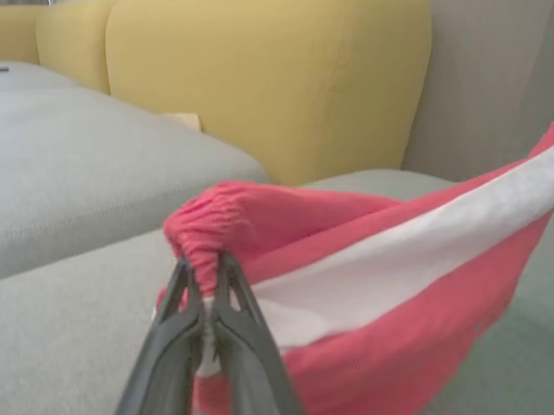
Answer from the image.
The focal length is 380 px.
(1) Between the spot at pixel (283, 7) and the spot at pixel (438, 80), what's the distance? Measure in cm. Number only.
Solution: 36.4
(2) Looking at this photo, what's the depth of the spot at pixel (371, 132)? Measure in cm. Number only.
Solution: 79.6
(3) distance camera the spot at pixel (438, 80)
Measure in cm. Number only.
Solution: 87.0
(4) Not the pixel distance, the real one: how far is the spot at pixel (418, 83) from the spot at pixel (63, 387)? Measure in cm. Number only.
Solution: 83.9
